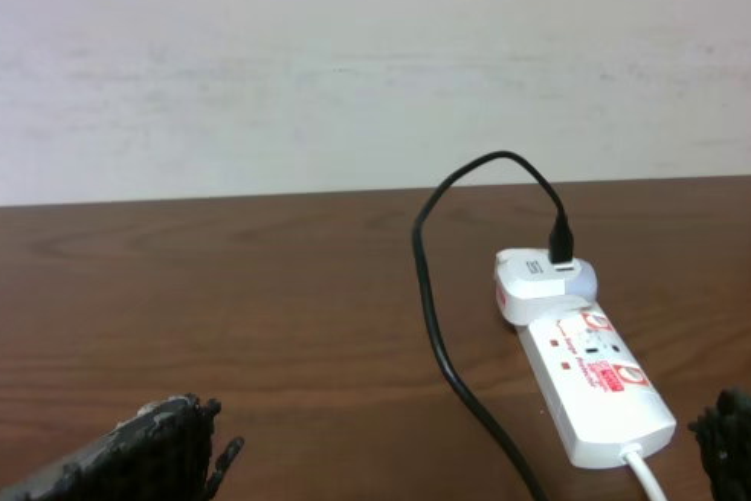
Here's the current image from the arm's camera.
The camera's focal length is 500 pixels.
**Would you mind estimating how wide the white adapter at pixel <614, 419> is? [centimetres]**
Maybe 6.2 cm.

